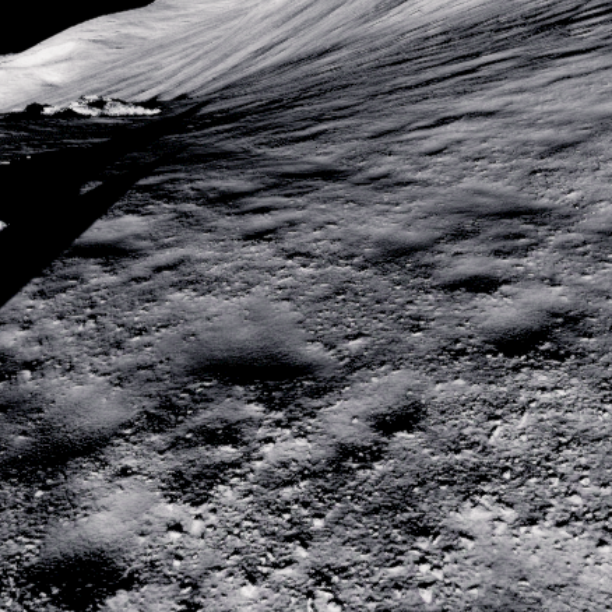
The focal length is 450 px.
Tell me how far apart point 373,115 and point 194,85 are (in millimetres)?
52994

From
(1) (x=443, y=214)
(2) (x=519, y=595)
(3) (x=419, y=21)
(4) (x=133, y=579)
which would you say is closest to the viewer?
(2) (x=519, y=595)

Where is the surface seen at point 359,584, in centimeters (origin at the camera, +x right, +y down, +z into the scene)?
(31, 159, 248)

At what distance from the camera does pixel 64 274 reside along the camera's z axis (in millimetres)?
6511

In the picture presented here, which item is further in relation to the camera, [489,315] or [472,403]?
[489,315]

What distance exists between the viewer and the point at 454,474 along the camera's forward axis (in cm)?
289

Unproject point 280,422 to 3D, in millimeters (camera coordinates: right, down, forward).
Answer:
(-196, 923, 3513)

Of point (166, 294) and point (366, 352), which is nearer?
point (366, 352)

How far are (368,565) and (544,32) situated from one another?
701 inches

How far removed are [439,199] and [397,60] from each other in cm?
1456

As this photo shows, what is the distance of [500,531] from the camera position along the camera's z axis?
8.38 feet

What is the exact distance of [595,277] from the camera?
4.39 metres

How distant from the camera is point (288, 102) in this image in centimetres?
1663

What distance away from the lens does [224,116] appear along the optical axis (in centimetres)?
1781

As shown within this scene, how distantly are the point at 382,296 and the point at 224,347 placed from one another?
68.3 inches

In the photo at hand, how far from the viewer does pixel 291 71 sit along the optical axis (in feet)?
95.9

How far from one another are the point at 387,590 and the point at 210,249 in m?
5.07

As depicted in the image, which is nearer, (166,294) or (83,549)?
(83,549)

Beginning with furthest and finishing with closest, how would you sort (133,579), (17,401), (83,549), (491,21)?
(491,21) > (17,401) > (83,549) > (133,579)

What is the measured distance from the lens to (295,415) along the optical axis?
3538 millimetres

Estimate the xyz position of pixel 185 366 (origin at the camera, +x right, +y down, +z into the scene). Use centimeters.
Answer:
(-115, 59, 434)

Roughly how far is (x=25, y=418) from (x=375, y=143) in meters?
8.40

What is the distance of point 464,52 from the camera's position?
52.4ft
